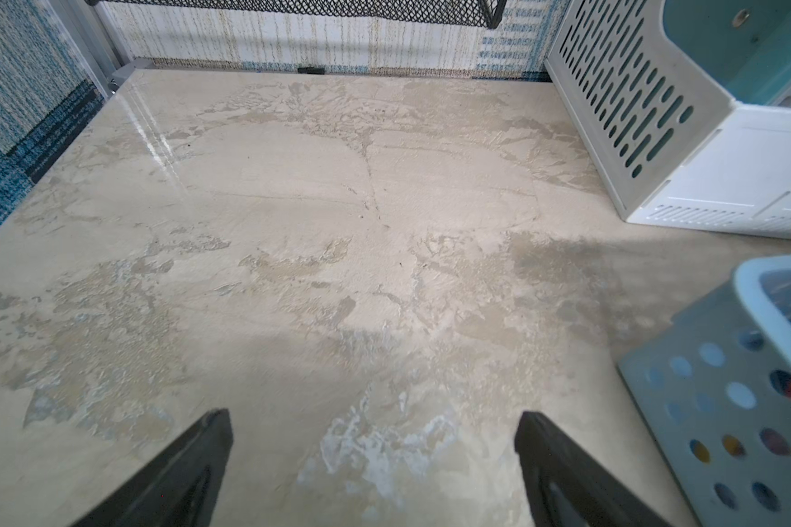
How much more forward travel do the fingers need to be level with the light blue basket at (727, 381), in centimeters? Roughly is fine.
2 cm forward.
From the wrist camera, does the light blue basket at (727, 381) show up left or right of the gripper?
My answer: right.
